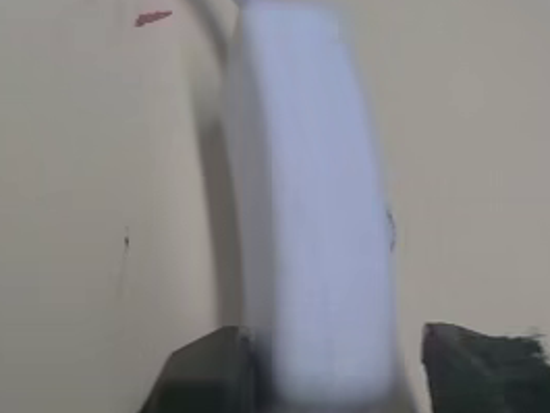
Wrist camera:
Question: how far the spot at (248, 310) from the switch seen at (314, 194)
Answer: About 1.6 cm.

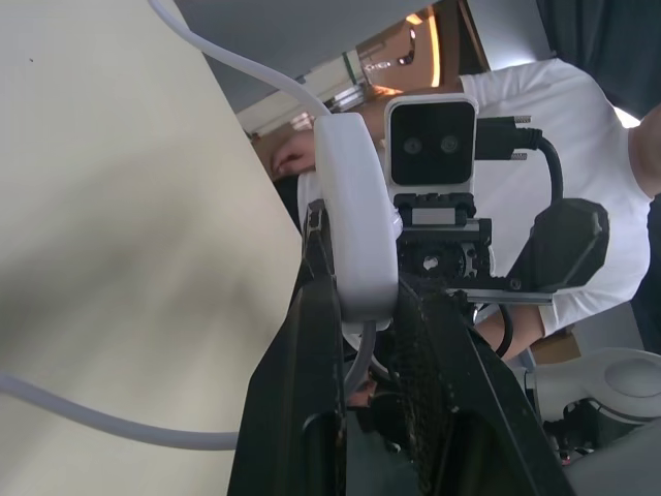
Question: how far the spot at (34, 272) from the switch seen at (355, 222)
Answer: About 15.3 cm.

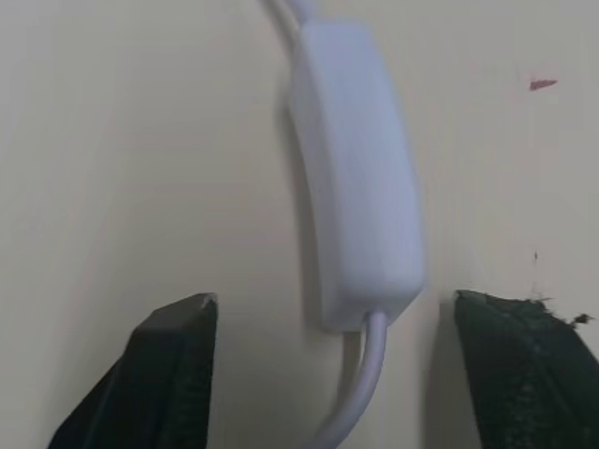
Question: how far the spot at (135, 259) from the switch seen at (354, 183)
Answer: About 4.6 cm.

